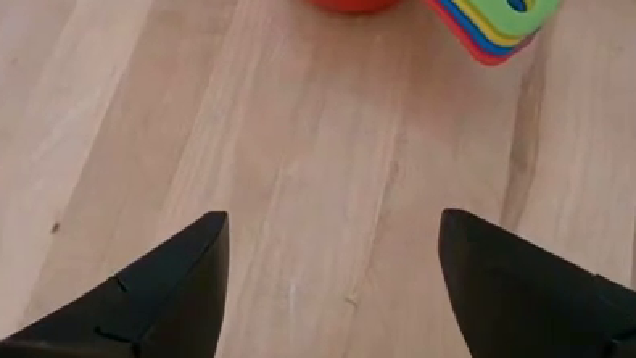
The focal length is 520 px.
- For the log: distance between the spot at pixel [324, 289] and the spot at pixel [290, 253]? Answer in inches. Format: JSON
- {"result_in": 0.8}
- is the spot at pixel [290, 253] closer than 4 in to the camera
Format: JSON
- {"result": false}
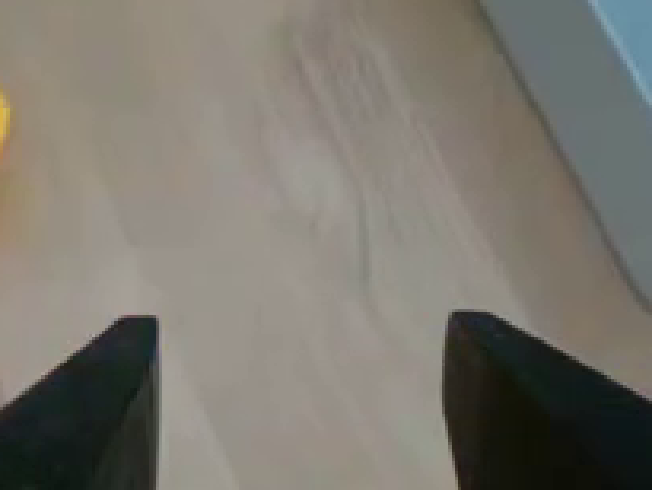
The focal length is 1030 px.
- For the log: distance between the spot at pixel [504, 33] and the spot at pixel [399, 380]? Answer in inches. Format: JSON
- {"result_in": 4.2}
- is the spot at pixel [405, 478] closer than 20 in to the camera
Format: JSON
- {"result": true}
